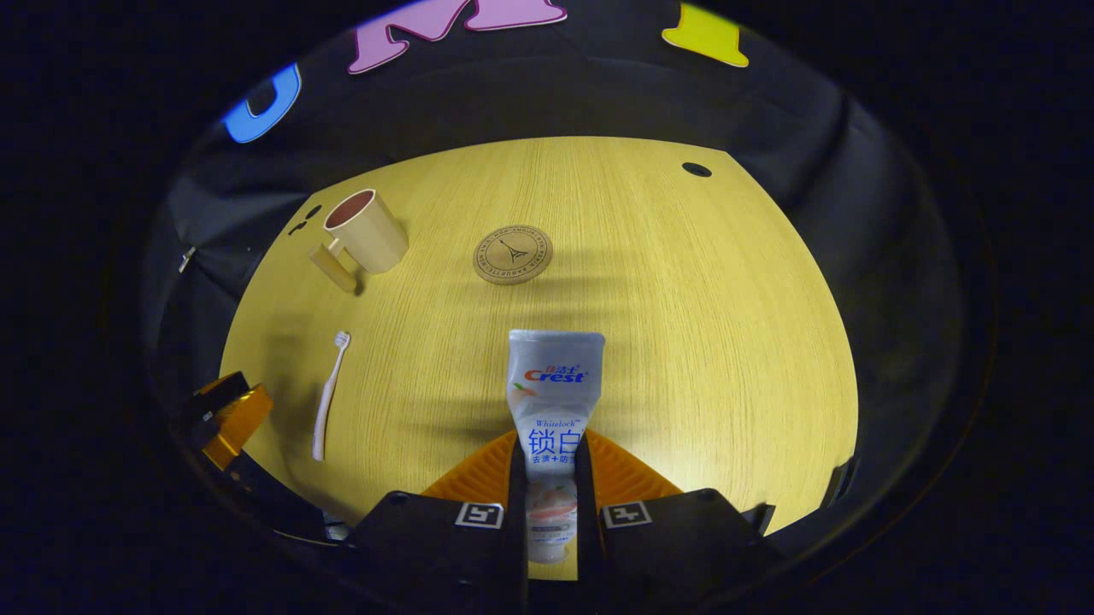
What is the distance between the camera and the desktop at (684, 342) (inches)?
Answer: 9.3 inches
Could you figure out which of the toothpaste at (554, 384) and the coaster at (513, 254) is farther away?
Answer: The coaster
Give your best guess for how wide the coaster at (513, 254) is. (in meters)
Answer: 0.090 meters
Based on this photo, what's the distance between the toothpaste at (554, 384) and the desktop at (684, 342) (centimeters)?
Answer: 16.5 centimeters
